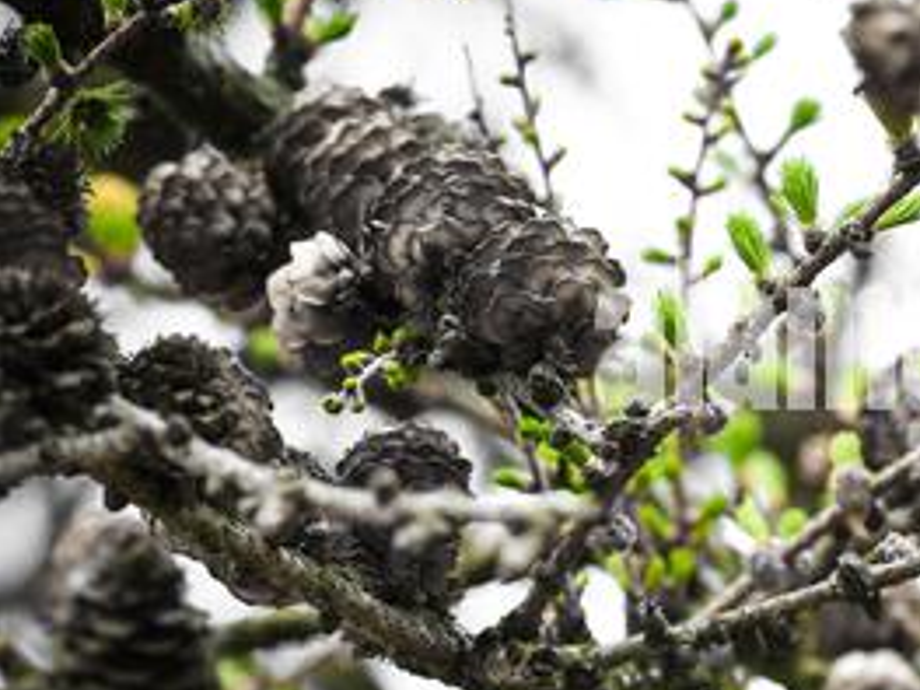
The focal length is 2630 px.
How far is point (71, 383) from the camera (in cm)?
27.3
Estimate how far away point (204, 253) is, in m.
0.35
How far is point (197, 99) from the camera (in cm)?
37.4
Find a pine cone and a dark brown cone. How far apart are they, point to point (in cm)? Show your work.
Pine cone: at (439, 239), depth ≈ 31.1 cm
Dark brown cone: at (131, 649), depth ≈ 33.4 cm
Difference in the image plane ≈ 6.6 cm
Depth difference = 33.4 − 31.1 = 2.3 cm
Straight-line distance = √(difference in the image plane² + depth difference²) = √(6.6² + 2.3²) = 7.0 cm
